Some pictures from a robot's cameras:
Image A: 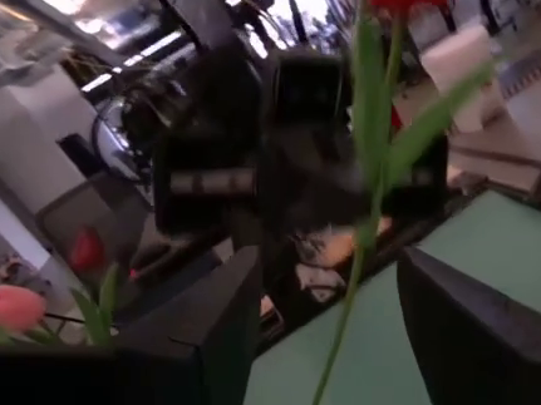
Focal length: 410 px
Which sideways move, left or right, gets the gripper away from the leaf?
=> Right.
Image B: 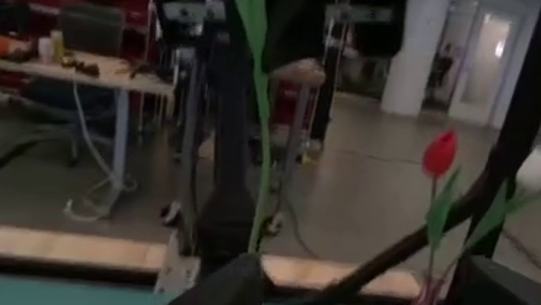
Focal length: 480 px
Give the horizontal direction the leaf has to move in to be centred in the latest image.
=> Left.
